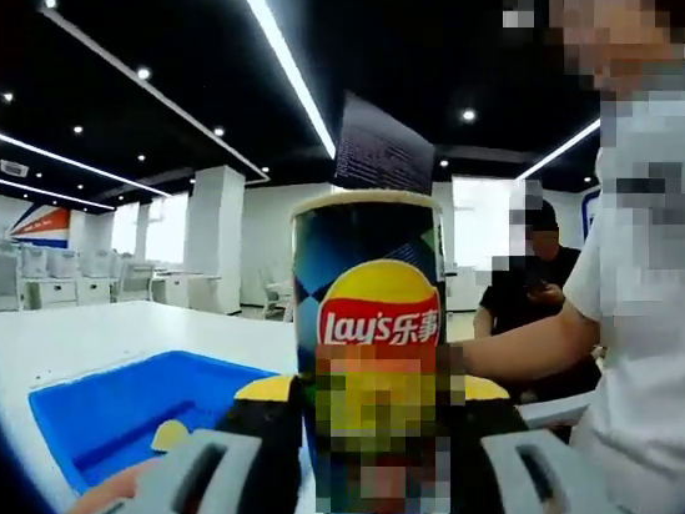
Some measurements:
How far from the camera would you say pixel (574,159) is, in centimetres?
It's about 302.2 cm away.

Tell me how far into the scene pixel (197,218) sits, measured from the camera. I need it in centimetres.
Estimated at 400.7 cm.

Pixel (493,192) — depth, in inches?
Its depth is about 169.1 in.

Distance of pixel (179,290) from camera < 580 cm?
Yes

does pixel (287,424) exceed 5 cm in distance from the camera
Yes

